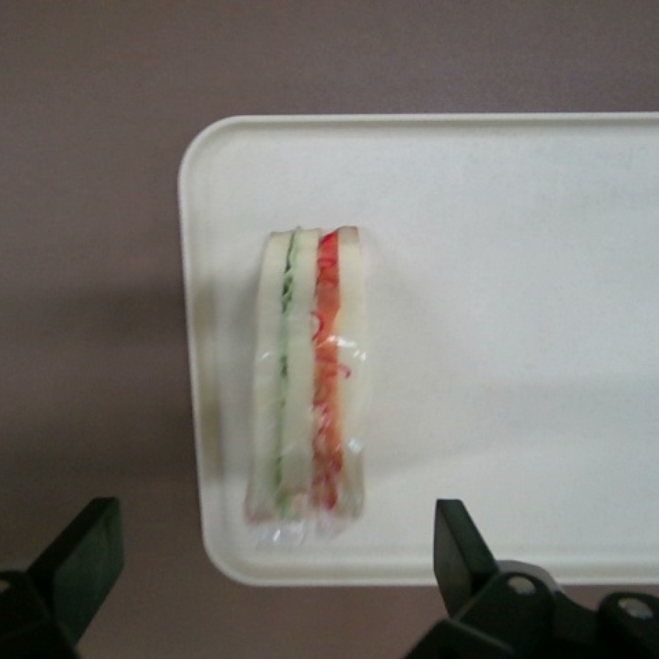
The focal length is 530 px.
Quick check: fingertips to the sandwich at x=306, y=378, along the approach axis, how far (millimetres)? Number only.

71

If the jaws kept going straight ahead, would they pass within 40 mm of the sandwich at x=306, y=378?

yes

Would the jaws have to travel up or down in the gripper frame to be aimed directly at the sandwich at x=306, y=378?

up

